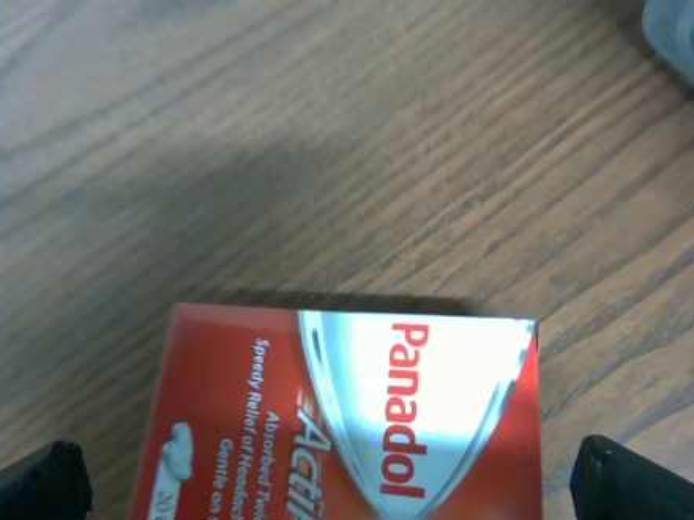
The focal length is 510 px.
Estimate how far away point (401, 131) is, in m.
0.17
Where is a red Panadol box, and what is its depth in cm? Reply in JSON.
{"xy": [343, 435], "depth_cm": 10.9}
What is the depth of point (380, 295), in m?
0.15
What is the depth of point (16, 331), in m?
0.17
